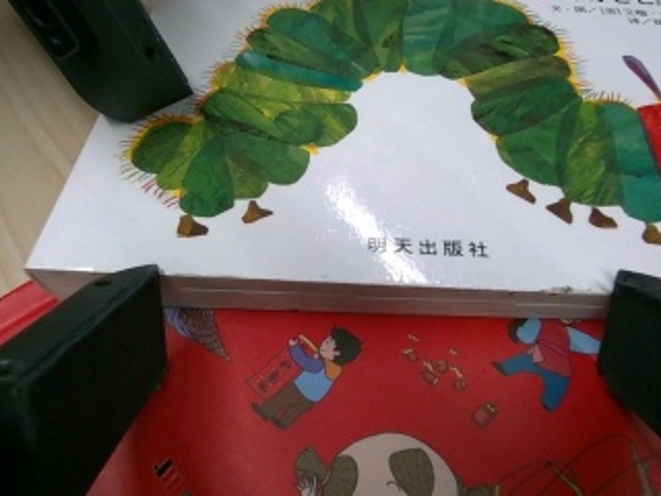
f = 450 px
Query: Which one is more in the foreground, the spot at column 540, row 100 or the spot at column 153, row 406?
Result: the spot at column 153, row 406
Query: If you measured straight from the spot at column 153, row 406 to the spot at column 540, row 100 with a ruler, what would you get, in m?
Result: 0.121 meters
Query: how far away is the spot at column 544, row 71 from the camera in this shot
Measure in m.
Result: 0.128 meters
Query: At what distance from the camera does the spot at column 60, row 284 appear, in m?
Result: 0.085 meters
